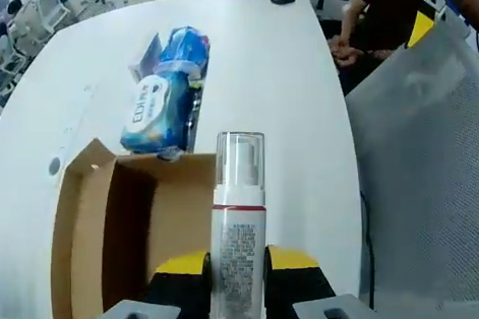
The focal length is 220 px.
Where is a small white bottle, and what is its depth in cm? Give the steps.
Location: (238, 199)
Endpoints: (212, 236), (265, 238)
Span in the image = sqrt((265 - 212)^2 + (238 - 236)^2) = 53 px
True span: about 2.7 cm
Depth = focal length * true span / span in the image = 220 * 2.7 / 53 = 11.2 cm
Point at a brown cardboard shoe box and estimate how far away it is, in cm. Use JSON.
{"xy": [132, 212], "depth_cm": 27.3}
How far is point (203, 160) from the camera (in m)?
0.248
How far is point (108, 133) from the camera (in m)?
0.375
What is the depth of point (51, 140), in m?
0.383
